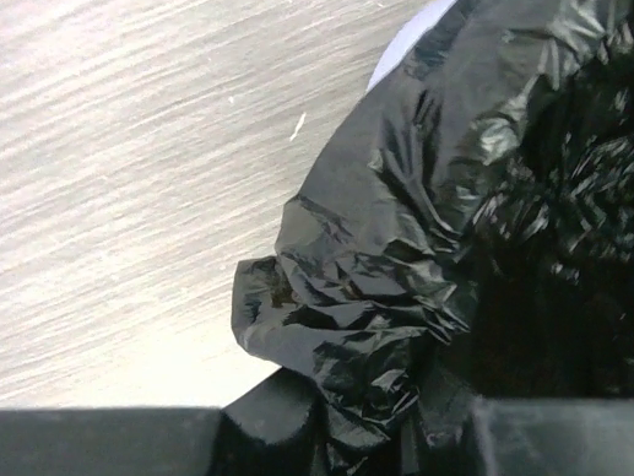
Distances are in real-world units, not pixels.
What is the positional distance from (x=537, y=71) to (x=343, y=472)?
82mm

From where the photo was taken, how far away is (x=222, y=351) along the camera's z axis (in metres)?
0.444

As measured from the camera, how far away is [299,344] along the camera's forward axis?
0.324 feet

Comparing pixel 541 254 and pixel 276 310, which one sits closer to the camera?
pixel 276 310

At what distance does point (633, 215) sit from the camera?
8.96 inches

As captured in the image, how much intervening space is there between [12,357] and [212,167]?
22.9cm

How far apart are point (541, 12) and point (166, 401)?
428 millimetres

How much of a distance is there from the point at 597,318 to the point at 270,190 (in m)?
0.270

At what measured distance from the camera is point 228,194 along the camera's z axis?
43.5 cm

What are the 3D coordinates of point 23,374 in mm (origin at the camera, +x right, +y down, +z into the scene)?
(-240, 114, 460)

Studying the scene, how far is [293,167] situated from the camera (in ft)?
1.406

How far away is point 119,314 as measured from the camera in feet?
1.475

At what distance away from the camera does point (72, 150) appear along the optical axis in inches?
17.44

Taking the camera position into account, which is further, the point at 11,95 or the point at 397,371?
the point at 11,95

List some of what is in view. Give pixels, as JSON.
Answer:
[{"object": "trash bin", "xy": [404, 52]}]

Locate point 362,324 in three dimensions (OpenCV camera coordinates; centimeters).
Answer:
(0.8, 1.6, 9.5)

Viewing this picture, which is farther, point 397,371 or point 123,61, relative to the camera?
point 123,61

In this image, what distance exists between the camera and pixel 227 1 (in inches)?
16.71
